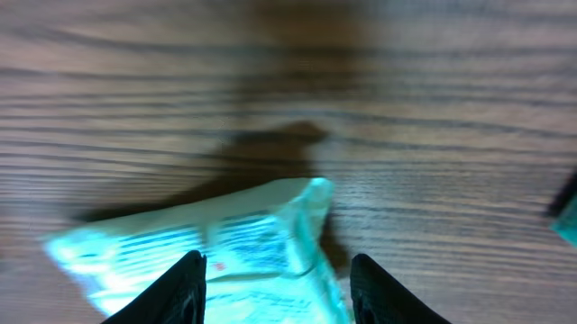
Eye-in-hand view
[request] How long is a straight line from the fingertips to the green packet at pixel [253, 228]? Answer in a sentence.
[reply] The gap from the gripper tips to the green packet at pixel [253, 228] is around 17 millimeters.
